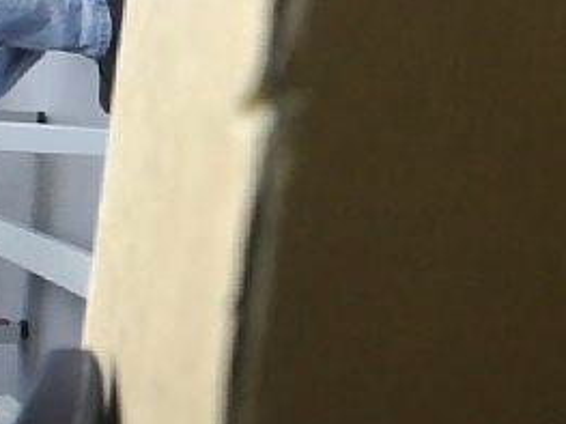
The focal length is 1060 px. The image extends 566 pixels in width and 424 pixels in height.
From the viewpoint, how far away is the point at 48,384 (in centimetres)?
10.5

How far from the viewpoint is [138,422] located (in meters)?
0.101

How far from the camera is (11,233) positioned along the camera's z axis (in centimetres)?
265.1

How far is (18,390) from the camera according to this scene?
284.4 centimetres

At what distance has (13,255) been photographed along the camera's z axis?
263.8 cm

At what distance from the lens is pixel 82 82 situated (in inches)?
99.71
